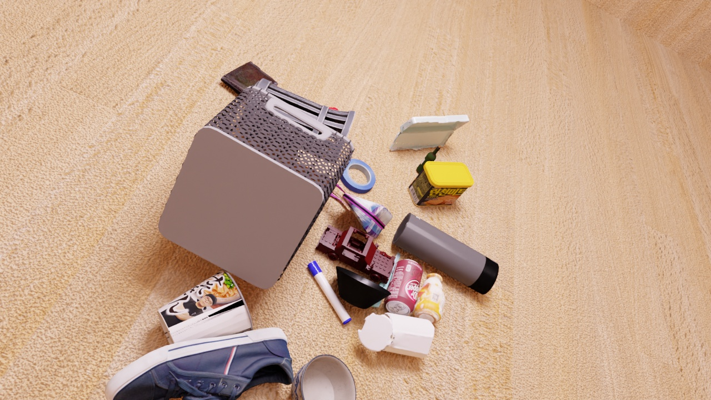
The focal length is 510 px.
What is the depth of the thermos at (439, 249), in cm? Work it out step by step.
Edges: (398, 226), (495, 281)
True size across the line of sight ≈ 25.6 cm
Size in the image = √((495 - 398)² + (281 - 226)²) = 112 px
Depth = focal length · true size / size in the image = 510 · 25.6 / 112 = 116.6 cm
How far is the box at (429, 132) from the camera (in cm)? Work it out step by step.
Edges: (390, 149), (468, 118)
True size across the line of sight ≈ 22.7 cm
Size in the image = √((468 - 390)² + (149 - 118)²) = 84 px
Depth = focal length · true size / size in the image = 510 · 22.7 / 84 = 137.8 cm
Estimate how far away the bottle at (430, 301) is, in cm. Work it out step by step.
Edges: (438, 274), (426, 319)
True size across the line of sight ≈ 10.1 cm
Size in the image = √((438 - 426)² + (319 - 274)²) = 47 px
Depth = focal length · true size / size in the image = 510 · 10.1 / 47 = 109.6 cm
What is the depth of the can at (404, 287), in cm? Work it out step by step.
Edges: (410, 259), (397, 314)
True size across the line of sight ≈ 11.9 cm
Size in the image = √((410 - 397)² + (314 - 259)²) = 57 px
Depth = focal length · true size / size in the image = 510 · 11.9 / 57 = 106.5 cm
